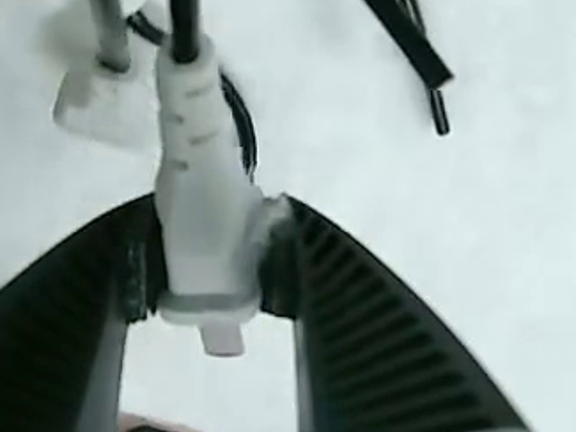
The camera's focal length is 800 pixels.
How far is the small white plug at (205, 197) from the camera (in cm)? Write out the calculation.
True size ≈ 1.7 cm
Edge pixels: (155, 197), (263, 197)
Size in pixels = 263 - 155 = 108 px
Depth = focal length * true size / size in pixels = 800 * 1.7 / 108 = 12.6 cm
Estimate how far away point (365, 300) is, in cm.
10.7
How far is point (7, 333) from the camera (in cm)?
9.8
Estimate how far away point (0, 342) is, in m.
0.097
